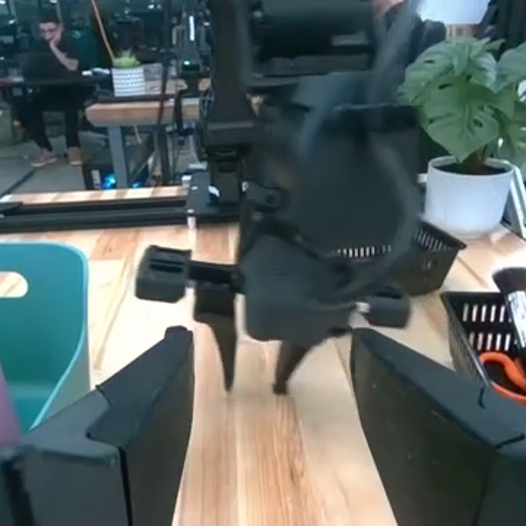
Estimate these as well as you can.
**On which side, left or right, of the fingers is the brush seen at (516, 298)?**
Right.

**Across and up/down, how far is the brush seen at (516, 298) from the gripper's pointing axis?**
Right by 196 mm / down by 85 mm.

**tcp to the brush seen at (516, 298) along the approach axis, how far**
224 mm.

